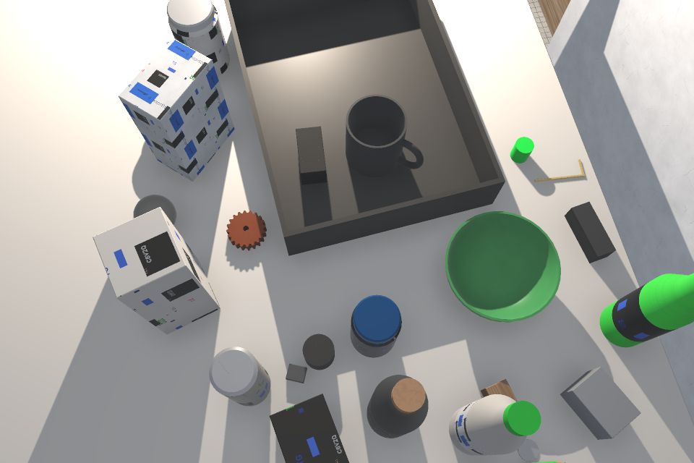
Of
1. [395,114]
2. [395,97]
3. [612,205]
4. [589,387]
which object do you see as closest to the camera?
[589,387]

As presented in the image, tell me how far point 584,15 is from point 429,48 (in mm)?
708

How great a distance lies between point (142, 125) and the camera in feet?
2.56

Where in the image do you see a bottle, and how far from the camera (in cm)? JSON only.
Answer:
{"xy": [397, 406], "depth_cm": 55.0}

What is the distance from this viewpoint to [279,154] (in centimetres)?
89.3

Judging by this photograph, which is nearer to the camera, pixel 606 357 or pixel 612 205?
pixel 606 357

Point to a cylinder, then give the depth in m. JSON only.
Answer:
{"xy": [522, 150], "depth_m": 0.866}

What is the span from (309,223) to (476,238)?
23.2 cm

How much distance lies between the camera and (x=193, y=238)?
84.9cm

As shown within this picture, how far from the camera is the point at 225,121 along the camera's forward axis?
869mm

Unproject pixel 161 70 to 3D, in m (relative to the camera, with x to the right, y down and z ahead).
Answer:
(-0.228, -0.198, 0.746)

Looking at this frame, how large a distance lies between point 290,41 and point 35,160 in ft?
1.39

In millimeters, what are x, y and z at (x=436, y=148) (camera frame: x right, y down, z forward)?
(132, -123, 898)

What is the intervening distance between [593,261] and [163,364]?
59.5cm

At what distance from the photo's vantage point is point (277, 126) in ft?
2.98

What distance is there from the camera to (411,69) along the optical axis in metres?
0.95

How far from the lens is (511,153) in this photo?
2.921ft

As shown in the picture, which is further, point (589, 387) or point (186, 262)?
point (589, 387)

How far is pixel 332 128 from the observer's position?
90.9 cm
